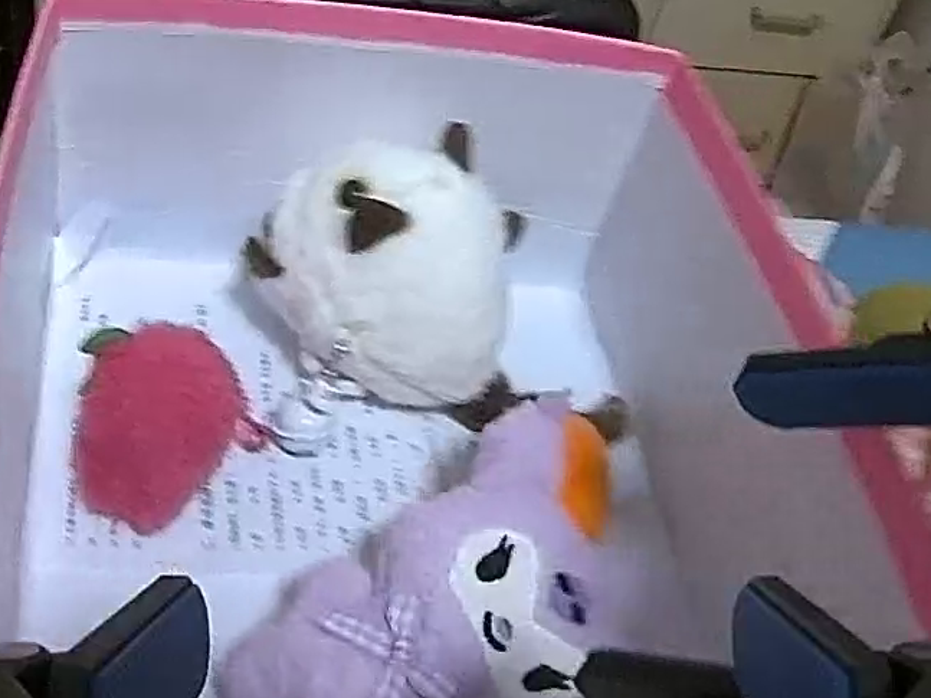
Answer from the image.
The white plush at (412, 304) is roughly 7.4 cm across.
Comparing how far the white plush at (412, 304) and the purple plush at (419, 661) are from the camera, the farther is the white plush.
